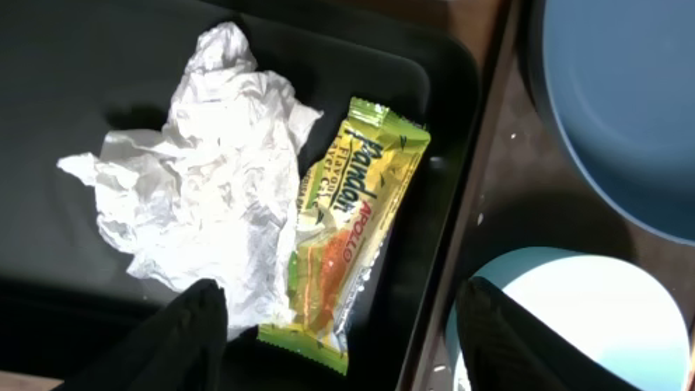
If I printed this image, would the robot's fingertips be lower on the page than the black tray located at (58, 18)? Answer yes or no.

yes

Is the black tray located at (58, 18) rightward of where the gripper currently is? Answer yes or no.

no

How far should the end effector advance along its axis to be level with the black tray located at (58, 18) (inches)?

6 in

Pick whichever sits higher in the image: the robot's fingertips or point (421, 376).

the robot's fingertips

